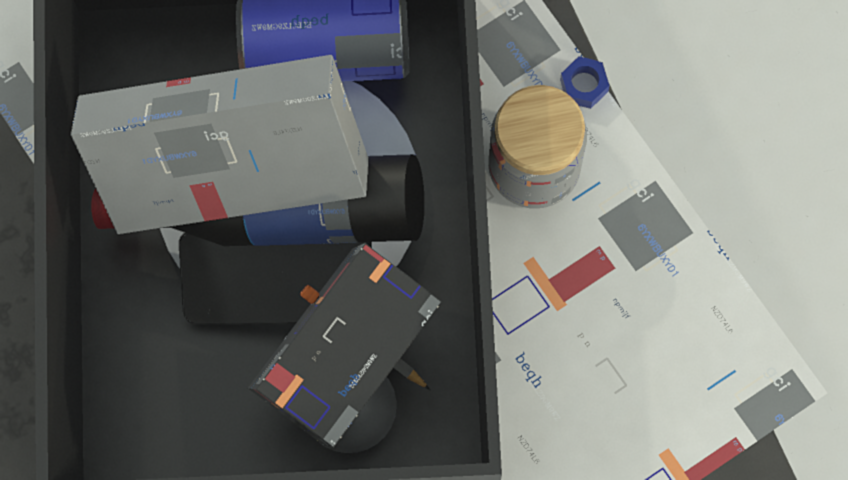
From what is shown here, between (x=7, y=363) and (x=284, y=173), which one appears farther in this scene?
(x=7, y=363)

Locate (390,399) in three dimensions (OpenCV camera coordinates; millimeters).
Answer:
(-23, 111, 1691)

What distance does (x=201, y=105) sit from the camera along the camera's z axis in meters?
1.584

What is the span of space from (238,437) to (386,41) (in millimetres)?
303

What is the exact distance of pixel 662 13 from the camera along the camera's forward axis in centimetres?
254.0

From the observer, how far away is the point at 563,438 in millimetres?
1736

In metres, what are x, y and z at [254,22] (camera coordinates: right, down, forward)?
(-0.121, -0.155, 1.728)

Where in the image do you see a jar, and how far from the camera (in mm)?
(537, 146), 1691 mm

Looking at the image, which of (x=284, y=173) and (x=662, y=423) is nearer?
(x=284, y=173)

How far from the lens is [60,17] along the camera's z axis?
67.62 inches

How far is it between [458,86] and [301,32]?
0.458 feet

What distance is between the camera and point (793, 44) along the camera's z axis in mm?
2531

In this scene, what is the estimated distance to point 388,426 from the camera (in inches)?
66.69

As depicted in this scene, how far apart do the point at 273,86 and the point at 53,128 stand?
0.175 metres

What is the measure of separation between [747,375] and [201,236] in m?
0.406

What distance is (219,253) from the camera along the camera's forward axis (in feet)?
5.662

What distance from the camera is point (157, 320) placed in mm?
1756
